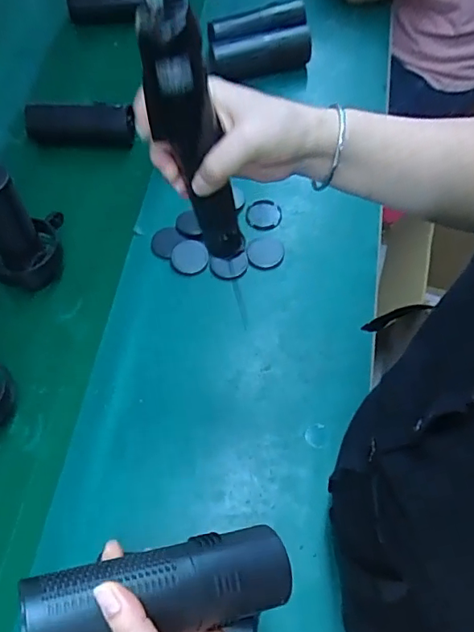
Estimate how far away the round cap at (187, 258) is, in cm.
70.7
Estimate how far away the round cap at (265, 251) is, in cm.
71.2
